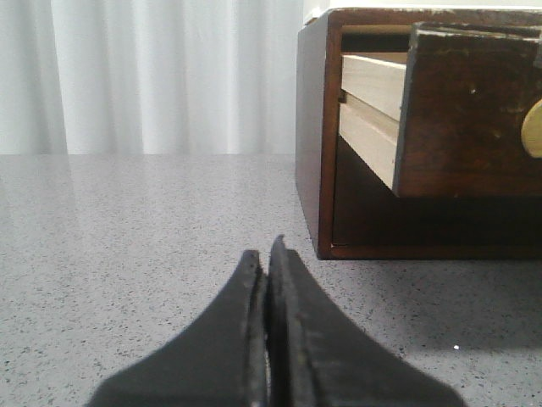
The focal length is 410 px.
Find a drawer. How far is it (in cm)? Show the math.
Location: (441, 116)
Edges: (440, 23), (440, 197)
Apparent size = 197 − 23 = 174 px
Actual size ≈ 7.9 cm
Depth = focal length × actual size ÷ apparent size = 410 × 7.9 ÷ 174 = 18.6 cm
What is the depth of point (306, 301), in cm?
8.9
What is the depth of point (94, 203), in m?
0.523
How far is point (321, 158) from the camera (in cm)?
34.6
